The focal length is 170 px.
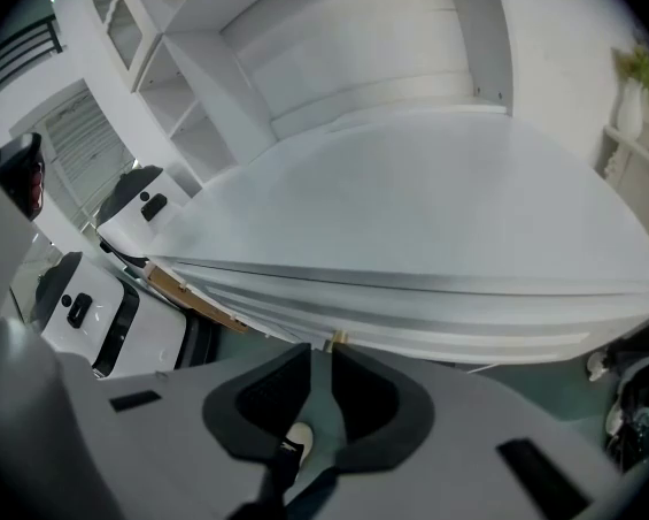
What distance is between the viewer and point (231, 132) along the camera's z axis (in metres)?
0.41

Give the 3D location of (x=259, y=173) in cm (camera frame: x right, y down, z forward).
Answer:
(-14.1, -18.9, 33.9)

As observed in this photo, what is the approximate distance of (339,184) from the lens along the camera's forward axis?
170 millimetres

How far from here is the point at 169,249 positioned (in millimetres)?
267

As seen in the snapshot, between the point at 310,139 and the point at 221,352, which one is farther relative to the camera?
the point at 221,352

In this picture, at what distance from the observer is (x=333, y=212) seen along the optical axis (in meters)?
0.14

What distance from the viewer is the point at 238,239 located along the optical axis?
0.17m

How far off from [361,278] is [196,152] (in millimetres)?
833

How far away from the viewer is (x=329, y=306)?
12.1 centimetres

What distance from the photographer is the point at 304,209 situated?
16.1 centimetres

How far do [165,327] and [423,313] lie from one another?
131.4cm

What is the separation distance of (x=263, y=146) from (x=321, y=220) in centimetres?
58.0

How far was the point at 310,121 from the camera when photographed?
1.655 ft

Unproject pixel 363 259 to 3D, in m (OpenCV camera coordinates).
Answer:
(0.023, 0.000, 0.100)

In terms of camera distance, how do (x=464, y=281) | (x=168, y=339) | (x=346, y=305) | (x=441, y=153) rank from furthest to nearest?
(x=168, y=339) → (x=441, y=153) → (x=346, y=305) → (x=464, y=281)

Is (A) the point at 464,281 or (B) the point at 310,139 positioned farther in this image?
(B) the point at 310,139

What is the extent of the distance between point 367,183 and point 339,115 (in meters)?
0.50

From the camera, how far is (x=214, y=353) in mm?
1007

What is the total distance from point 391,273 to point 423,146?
0.18m

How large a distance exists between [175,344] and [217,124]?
1.19m

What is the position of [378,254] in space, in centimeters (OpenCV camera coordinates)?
(3.2, -0.3, 9.9)

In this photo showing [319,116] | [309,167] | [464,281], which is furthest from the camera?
[319,116]

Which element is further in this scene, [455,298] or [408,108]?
[408,108]
